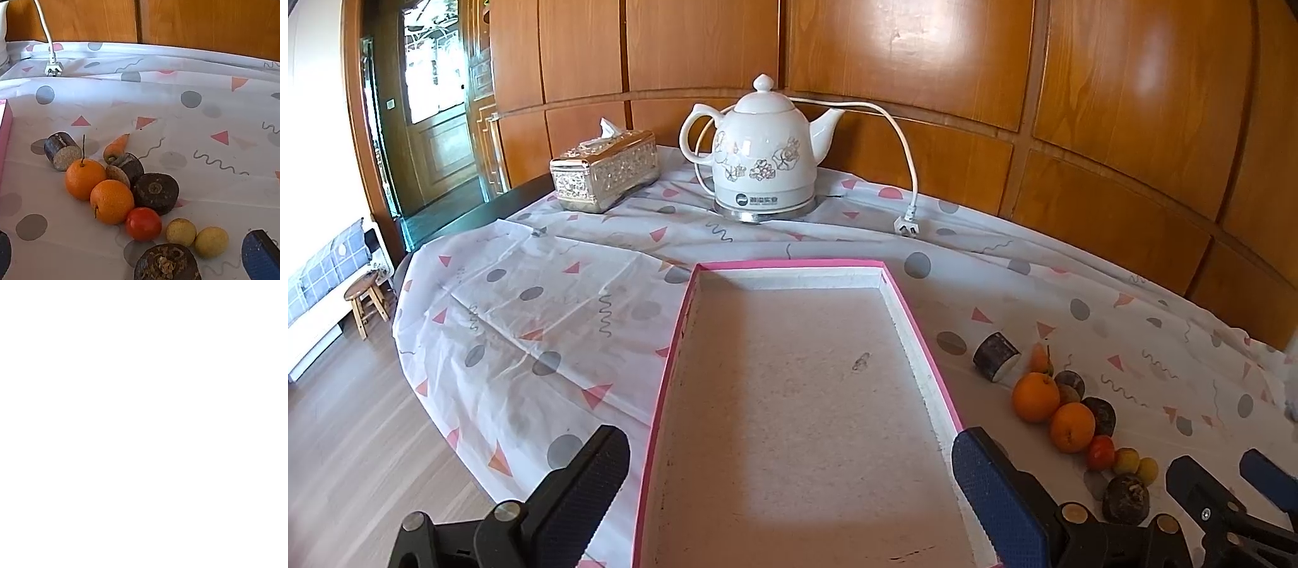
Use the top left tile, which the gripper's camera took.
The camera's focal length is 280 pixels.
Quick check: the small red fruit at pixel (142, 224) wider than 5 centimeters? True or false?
False.
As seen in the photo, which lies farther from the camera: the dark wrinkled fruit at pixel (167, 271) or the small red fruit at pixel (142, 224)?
The small red fruit.
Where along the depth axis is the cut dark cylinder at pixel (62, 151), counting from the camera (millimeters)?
287 millimeters.
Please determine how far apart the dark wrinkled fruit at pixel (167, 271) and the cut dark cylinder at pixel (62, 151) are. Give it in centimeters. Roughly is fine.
16 centimeters.
